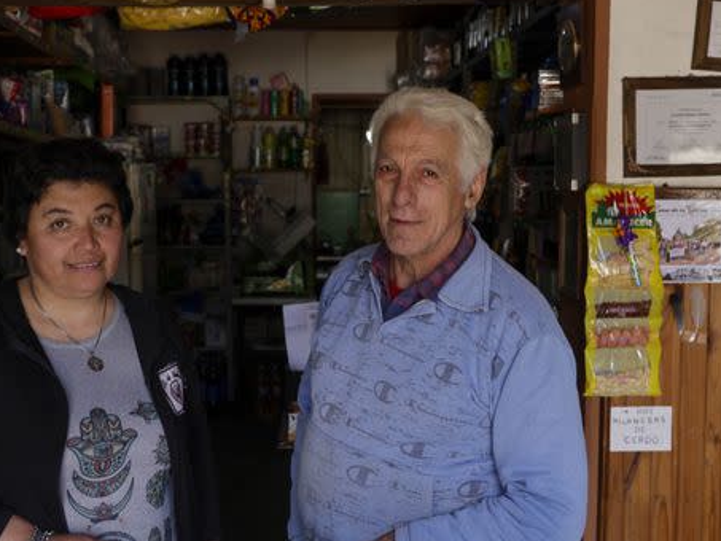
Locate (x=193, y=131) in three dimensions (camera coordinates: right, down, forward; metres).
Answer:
(-1.36, -1.13, 7.19)

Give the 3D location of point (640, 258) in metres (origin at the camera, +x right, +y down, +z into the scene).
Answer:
(0.90, -0.04, 2.97)

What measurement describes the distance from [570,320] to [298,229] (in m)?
4.39

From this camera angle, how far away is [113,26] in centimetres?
654

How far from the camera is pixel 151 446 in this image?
191cm

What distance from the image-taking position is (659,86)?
9.74 feet

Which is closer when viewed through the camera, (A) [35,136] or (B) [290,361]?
(B) [290,361]

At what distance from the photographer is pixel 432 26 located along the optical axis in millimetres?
6693

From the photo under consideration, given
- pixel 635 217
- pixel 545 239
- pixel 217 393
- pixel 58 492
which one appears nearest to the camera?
pixel 58 492

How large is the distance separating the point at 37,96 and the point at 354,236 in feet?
13.0

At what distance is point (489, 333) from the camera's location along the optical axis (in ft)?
5.82

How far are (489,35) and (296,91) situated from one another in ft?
9.76

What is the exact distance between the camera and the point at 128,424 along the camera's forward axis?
1.89 m

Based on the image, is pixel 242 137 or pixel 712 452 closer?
pixel 712 452

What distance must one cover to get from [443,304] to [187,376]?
0.66m

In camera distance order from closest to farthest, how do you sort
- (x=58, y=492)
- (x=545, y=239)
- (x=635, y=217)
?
(x=58, y=492)
(x=635, y=217)
(x=545, y=239)

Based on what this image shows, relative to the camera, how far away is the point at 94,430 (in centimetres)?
185

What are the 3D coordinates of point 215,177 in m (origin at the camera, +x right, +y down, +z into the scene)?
(-1.21, -0.78, 7.41)

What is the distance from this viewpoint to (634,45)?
298 centimetres

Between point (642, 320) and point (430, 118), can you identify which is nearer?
point (430, 118)

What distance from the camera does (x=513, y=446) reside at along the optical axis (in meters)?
1.74

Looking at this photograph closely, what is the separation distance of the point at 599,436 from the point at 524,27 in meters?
1.77

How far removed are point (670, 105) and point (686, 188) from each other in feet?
0.90
